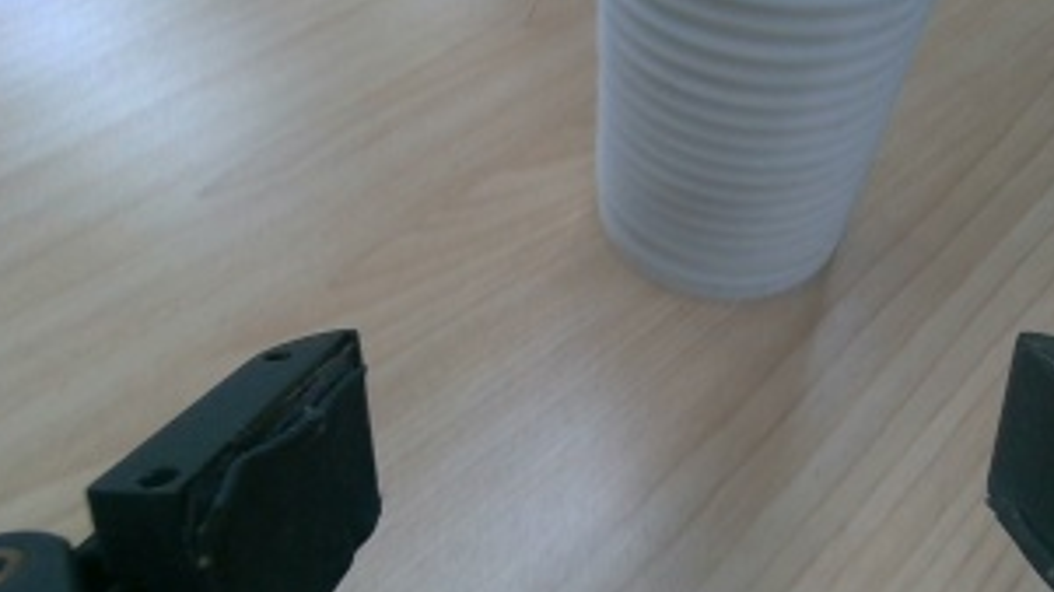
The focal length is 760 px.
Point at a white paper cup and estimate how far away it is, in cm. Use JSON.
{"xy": [758, 50], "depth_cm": 14.5}
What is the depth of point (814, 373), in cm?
19.6
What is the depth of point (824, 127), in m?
0.163
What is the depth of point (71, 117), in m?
0.237
